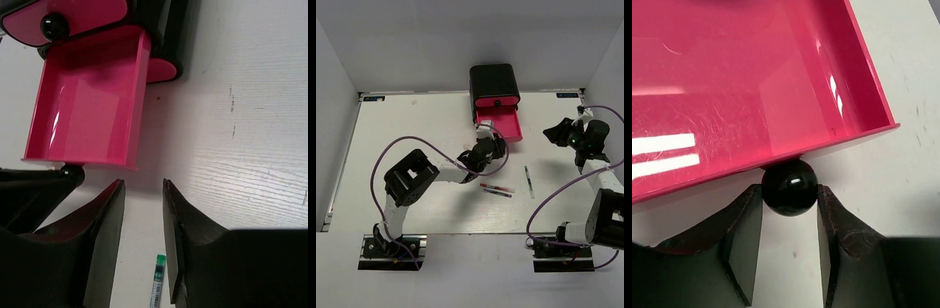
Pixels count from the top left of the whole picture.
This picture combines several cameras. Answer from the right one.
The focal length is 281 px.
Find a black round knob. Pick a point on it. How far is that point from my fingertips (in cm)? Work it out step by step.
Where the fingertips would meet: at (789, 191), depth ≈ 14.9 cm
Black round knob: at (789, 187), depth ≈ 13.4 cm
Ahead = object depth − fingertip depth = 13.4 − 14.9 = -1.5 cm
Right of the fingertips ≈ 0.0 cm
Down from the fingertips ≈ -0.4 cm
Straight-line distance = √(ahead² + right² + down²) = √((-1.5)² + 0.0² + (-0.4)²) = 1.6 cm
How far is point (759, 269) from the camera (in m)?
0.203
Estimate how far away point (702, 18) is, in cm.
17.6
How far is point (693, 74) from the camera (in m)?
0.166
